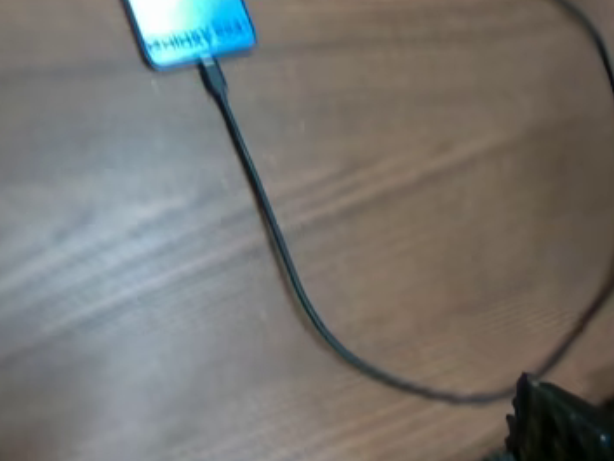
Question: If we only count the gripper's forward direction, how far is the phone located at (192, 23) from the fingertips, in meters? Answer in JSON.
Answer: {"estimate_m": 0.30}

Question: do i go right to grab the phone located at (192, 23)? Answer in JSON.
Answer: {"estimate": false}

